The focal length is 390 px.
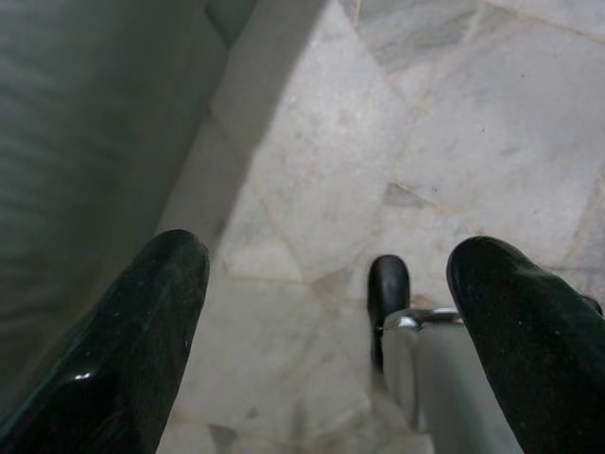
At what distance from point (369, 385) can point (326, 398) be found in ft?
0.25

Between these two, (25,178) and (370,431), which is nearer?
(25,178)

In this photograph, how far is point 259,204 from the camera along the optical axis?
0.66m

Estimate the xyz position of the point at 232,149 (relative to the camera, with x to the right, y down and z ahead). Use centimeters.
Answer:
(-12.6, -13.2, 66.7)

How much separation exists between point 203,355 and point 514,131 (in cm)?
64.5

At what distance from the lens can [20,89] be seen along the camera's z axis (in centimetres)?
25.7

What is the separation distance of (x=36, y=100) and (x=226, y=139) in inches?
16.21

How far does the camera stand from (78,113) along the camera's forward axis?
285 mm

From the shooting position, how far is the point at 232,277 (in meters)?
0.67

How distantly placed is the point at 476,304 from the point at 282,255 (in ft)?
1.90

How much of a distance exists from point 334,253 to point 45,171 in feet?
1.47

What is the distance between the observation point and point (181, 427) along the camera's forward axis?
27.18 inches

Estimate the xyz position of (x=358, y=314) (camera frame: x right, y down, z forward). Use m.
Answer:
(0.090, 0.148, 0.646)

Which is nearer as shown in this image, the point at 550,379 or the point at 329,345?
the point at 550,379

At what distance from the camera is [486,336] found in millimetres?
83

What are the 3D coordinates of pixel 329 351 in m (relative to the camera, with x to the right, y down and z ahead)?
(0.042, 0.212, 0.653)

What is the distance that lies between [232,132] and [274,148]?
0.264ft

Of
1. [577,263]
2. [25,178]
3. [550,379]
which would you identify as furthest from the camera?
[577,263]

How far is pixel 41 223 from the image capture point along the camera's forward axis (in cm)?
29.0

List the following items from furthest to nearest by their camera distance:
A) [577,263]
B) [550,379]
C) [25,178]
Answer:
1. [577,263]
2. [25,178]
3. [550,379]

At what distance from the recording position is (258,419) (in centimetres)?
67.0

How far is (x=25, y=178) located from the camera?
0.894 ft
